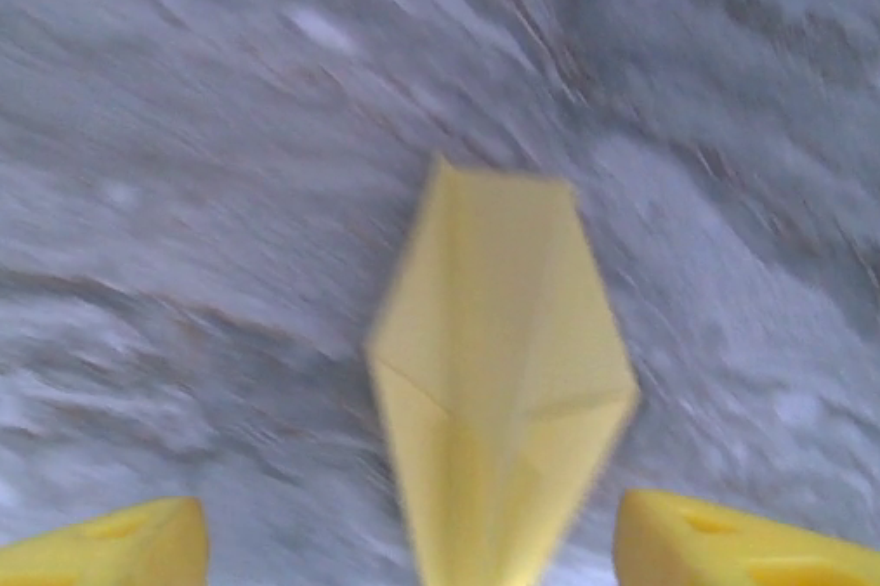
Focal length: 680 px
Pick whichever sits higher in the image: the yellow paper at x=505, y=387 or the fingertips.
the yellow paper at x=505, y=387

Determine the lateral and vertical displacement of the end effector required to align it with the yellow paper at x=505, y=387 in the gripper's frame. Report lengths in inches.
right: 1.5 inches, down: 3.2 inches

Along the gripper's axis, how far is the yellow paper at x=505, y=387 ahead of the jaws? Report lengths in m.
roughly 0.152 metres

